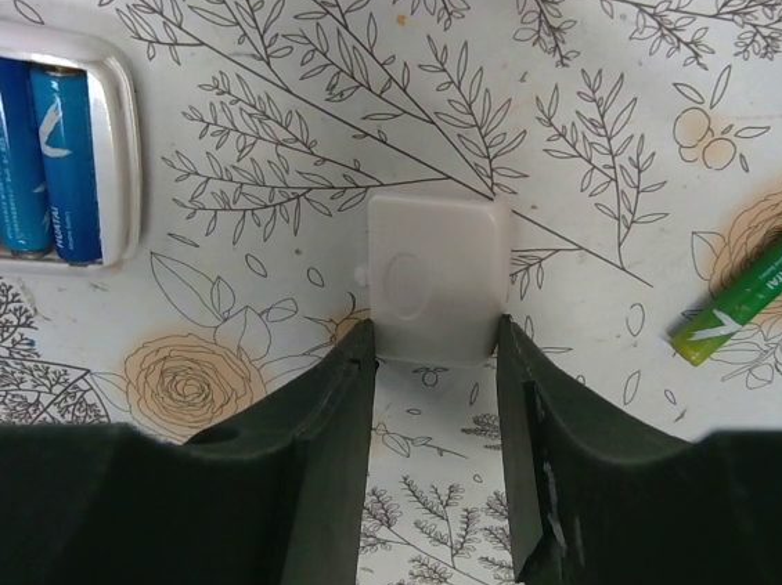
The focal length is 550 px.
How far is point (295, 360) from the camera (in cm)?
15.5
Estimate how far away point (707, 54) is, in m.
0.122
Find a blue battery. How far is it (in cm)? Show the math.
Position in the image: (60, 89)
Edge pixels: (45, 166), (93, 161)
Apparent size = √((93 − 45)² + (166 − 161)²) = 48 px
Real size ≈ 1.0 cm
Distance = focal length × real size ÷ apparent size = 550 × 1.0 ÷ 48 = 11.5 cm
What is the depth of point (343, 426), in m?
0.092
